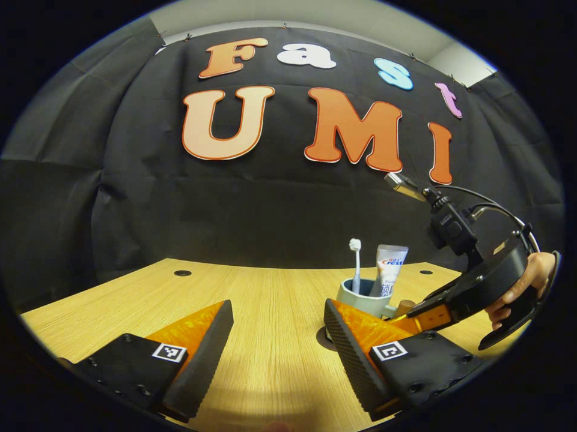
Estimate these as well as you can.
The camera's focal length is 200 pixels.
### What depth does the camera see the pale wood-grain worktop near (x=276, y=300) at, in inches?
18in

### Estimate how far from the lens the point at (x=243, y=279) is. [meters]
0.55m

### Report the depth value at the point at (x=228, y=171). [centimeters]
56cm

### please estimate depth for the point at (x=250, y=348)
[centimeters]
27cm

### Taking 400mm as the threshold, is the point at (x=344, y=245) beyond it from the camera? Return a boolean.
true

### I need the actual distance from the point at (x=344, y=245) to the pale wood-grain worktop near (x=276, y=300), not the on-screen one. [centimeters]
32cm

